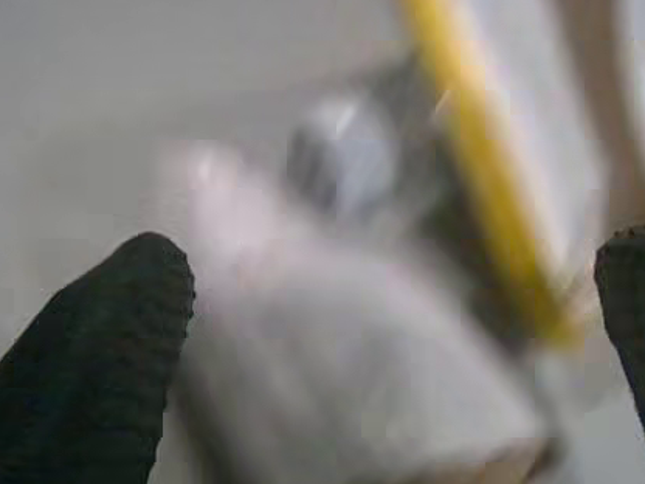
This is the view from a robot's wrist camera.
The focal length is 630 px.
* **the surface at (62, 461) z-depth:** 6.3 cm.
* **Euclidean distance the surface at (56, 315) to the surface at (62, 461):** 1.9 cm.
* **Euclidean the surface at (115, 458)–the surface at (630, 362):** 7.0 cm.
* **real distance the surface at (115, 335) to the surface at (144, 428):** 1.4 cm.
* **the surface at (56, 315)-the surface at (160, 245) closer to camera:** The surface at (56, 315).
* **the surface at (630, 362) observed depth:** 8.9 cm.
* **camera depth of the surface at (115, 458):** 7.2 cm.
